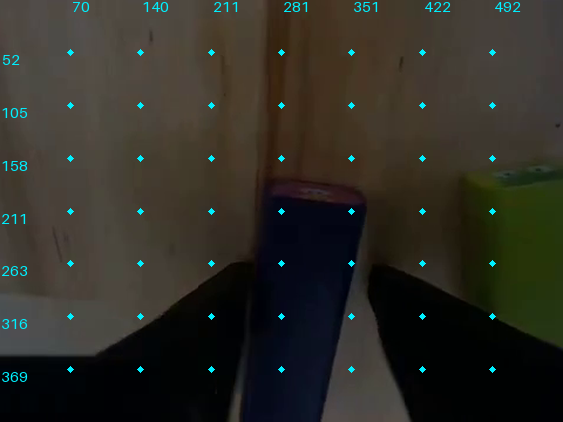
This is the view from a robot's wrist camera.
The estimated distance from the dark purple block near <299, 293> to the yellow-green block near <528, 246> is 55 millimetres.
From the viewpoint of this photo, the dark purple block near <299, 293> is 97 millimetres away.
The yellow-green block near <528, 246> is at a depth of 89 millimetres.
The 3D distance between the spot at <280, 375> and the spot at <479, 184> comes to 71 millimetres.
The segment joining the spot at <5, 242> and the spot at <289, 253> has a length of 84 millimetres.
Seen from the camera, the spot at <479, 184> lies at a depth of 90 millimetres.
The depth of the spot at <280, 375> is 104 millimetres.
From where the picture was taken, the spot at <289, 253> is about 94 millimetres away.
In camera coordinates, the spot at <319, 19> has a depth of 85 millimetres.
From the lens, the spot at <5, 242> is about 108 millimetres away.
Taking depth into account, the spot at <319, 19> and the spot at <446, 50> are 29 millimetres apart.
